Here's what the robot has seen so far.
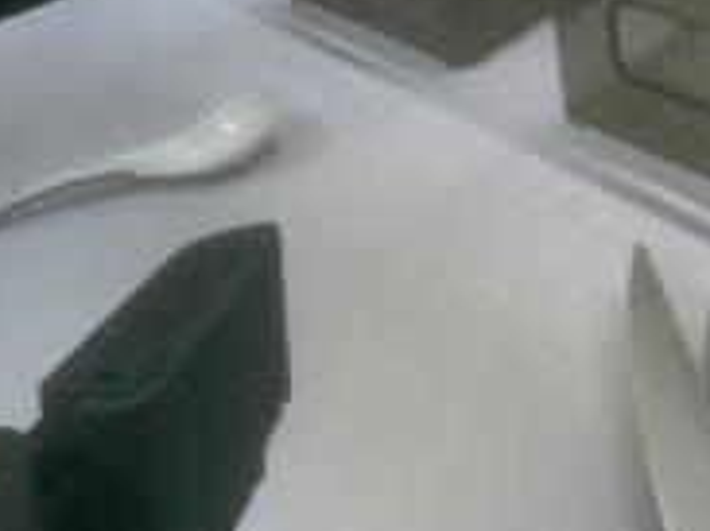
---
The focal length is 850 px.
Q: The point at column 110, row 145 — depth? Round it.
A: 39 centimeters
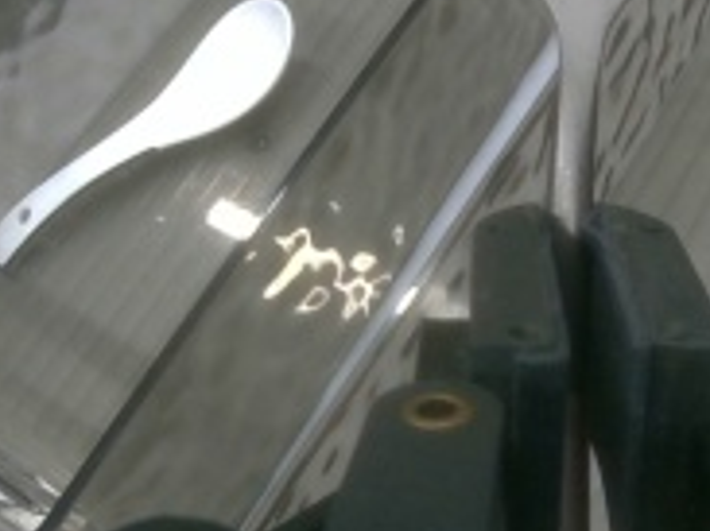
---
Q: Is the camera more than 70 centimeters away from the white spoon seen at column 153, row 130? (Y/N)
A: N
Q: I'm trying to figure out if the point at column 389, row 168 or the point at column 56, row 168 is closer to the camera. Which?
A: The point at column 389, row 168
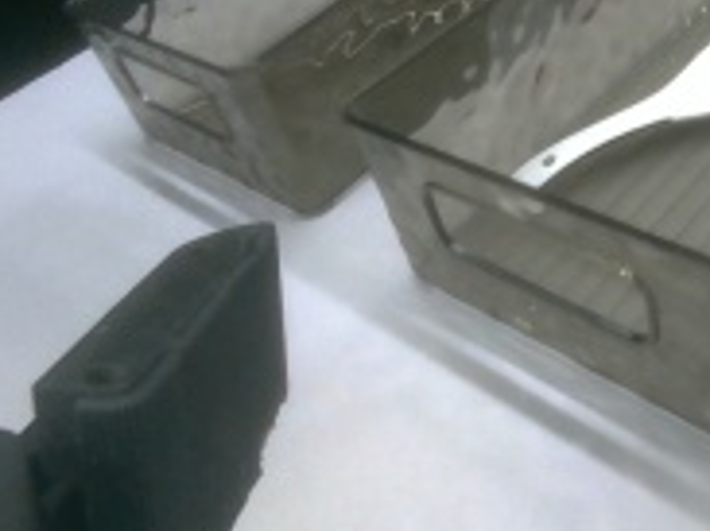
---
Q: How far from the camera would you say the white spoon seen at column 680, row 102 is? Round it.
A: 31 centimeters
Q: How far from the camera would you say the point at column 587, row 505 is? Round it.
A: 23 centimeters
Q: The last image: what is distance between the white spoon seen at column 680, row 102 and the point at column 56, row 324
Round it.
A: 27 centimeters
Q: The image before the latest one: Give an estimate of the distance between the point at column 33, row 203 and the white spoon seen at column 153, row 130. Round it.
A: 5 centimeters
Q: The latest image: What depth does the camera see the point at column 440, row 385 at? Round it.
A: 28 centimeters
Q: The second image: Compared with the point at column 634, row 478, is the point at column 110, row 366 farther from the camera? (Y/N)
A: Y
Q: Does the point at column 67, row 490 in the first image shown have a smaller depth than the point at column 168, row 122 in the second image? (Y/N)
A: Y
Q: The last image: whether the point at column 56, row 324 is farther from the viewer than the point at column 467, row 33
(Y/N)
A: Y
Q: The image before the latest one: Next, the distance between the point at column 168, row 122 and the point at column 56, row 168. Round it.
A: 6 centimeters
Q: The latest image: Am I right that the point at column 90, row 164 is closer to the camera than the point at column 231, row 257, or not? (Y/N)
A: N
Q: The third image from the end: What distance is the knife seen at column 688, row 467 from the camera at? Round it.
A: 19 centimeters
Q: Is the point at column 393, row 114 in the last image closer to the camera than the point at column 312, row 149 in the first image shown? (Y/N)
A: Y
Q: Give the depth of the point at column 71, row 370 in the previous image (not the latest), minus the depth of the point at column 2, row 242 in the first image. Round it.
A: -6 centimeters
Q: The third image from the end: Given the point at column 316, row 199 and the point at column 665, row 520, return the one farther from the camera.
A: The point at column 316, row 199
